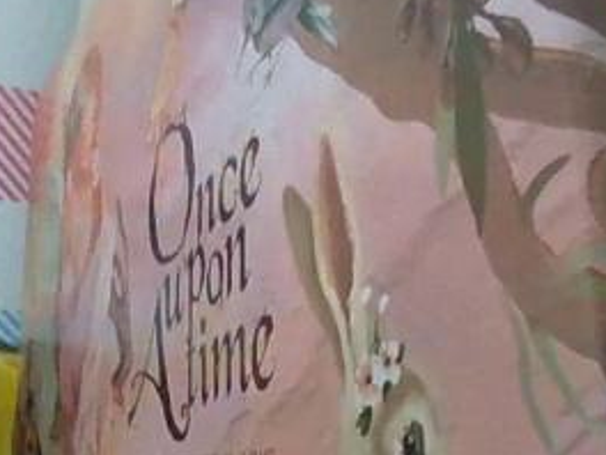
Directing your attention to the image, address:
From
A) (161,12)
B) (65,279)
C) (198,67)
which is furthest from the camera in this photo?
(65,279)

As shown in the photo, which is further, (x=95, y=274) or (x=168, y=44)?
(x=95, y=274)

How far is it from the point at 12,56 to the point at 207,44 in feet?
1.980

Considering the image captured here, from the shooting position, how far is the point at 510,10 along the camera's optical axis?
85mm

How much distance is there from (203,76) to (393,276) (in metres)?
0.077

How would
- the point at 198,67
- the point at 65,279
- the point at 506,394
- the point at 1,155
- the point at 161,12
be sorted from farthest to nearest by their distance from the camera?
the point at 1,155 → the point at 65,279 → the point at 161,12 → the point at 198,67 → the point at 506,394

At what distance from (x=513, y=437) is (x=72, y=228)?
178 mm

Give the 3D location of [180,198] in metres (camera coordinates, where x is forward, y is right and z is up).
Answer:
(0.168, -0.022, 0.005)

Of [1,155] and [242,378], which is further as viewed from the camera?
[1,155]

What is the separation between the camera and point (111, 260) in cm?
20.3

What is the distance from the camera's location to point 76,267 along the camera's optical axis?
229 mm

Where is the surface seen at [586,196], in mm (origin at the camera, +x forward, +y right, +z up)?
(73, 24, 3)

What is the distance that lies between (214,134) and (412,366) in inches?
2.88

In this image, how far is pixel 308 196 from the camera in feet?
0.398

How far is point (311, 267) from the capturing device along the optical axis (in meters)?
0.118

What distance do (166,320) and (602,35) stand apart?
4.30 inches

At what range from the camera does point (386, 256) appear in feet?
0.331

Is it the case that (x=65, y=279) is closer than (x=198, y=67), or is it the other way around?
(x=198, y=67)

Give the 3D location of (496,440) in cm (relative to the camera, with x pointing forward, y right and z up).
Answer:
(8.0, 1.8, -1.9)

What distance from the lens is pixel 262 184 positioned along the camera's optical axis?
13.6 centimetres

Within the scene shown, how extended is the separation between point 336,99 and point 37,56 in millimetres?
659

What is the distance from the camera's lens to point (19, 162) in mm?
741

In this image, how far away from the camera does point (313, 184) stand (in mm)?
120
